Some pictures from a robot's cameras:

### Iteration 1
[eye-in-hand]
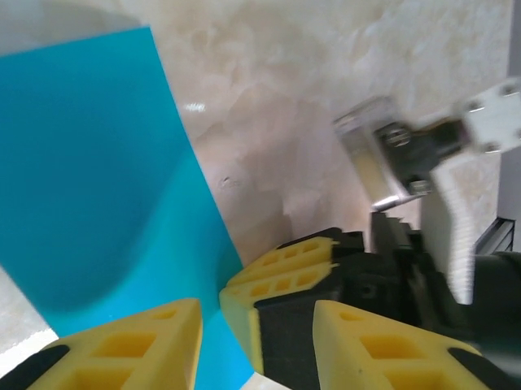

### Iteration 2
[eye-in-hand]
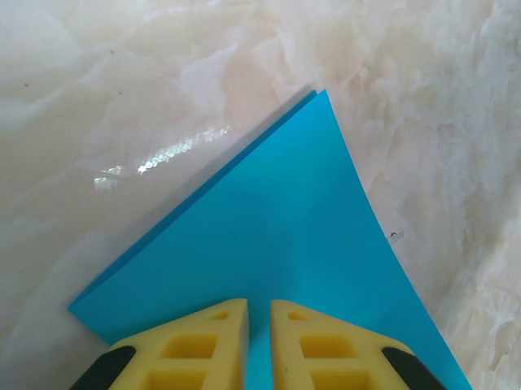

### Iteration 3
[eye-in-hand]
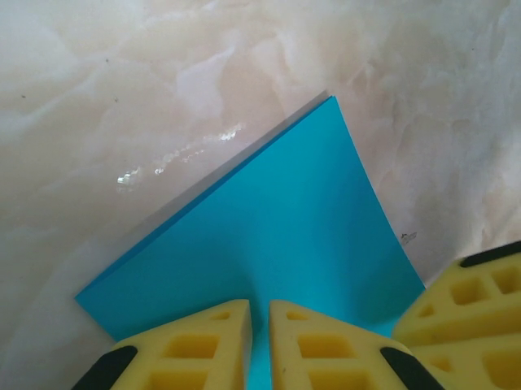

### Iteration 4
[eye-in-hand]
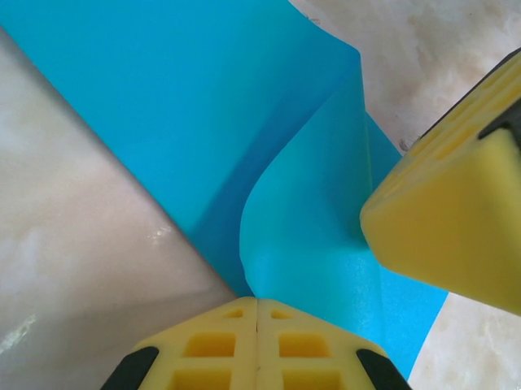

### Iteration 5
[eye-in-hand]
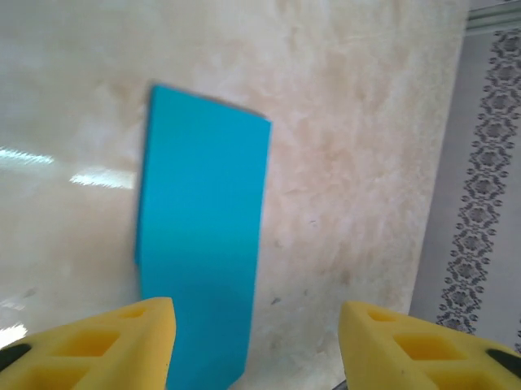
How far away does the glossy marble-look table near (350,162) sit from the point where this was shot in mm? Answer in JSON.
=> {"estimate_mm": 349}
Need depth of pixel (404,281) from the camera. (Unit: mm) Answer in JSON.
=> {"estimate_mm": 582}
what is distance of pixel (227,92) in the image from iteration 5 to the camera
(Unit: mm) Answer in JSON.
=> {"estimate_mm": 205}
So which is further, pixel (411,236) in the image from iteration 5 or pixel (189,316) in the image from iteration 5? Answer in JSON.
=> {"estimate": "pixel (411,236) in the image from iteration 5"}
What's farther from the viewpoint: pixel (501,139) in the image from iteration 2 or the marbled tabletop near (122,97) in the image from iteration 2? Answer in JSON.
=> {"estimate": "pixel (501,139) in the image from iteration 2"}
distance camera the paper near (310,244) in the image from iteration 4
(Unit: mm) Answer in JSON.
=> {"estimate_mm": 109}
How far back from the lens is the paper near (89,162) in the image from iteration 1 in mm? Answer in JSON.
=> {"estimate_mm": 122}
